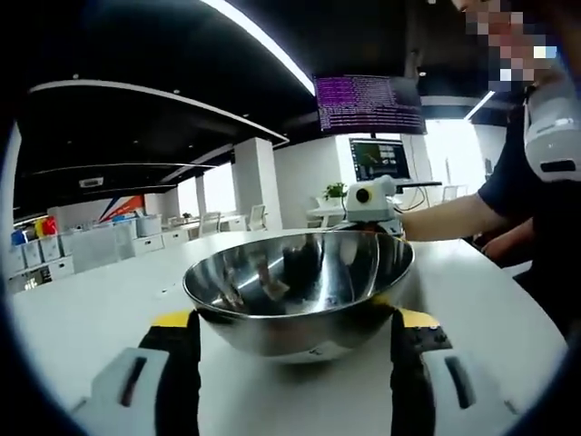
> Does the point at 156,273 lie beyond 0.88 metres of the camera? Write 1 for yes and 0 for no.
0
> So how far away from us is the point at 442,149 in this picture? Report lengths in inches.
It's 141.9 inches away.
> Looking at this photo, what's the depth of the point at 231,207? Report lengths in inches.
The point at 231,207 sits about 214.0 inches away.
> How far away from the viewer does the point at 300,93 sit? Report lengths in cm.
Close to 295.8 centimetres.
